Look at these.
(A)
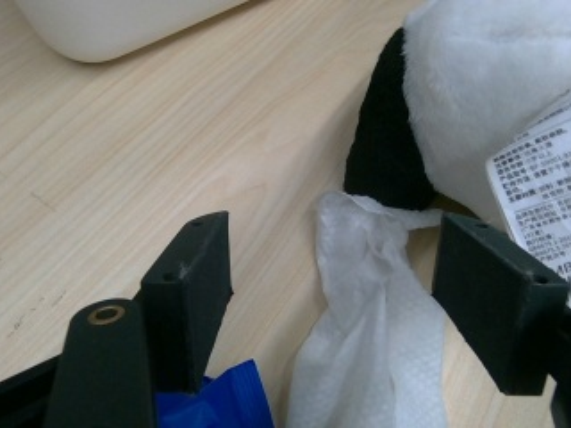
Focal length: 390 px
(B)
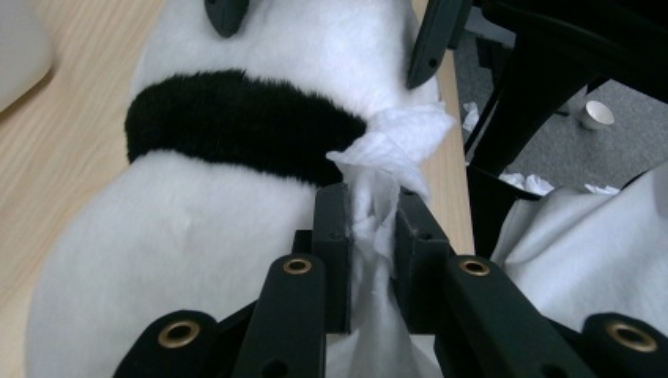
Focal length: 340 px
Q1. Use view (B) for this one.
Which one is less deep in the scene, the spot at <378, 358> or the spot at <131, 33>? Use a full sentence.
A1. Between the spot at <378, 358> and the spot at <131, 33>, the one closer to the camera is the spot at <378, 358>.

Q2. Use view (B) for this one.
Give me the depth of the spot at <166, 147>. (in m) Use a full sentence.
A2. From the lens, the spot at <166, 147> is about 0.125 m away.

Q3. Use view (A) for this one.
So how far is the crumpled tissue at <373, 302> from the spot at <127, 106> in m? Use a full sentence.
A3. Going straight from the crumpled tissue at <373, 302> to the spot at <127, 106> covers 0.187 m.

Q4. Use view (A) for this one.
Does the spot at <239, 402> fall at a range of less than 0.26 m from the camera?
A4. yes

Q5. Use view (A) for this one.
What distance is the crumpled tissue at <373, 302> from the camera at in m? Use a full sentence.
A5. Along the camera's viewing axis, the crumpled tissue at <373, 302> is 0.166 m out.

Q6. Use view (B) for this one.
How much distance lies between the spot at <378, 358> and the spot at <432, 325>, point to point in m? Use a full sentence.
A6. In the real scene, the spot at <378, 358> and the spot at <432, 325> are separated by 0.014 m, point to point.

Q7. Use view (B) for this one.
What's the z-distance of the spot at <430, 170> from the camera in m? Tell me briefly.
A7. The spot at <430, 170> sits 0.257 m from the camera.

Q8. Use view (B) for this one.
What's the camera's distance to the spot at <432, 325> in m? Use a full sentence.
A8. The camera sees the spot at <432, 325> at a depth of 0.077 m.

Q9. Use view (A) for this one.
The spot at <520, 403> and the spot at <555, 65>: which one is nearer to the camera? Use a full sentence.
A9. Between the spot at <520, 403> and the spot at <555, 65>, the one closer to the camera is the spot at <555, 65>.

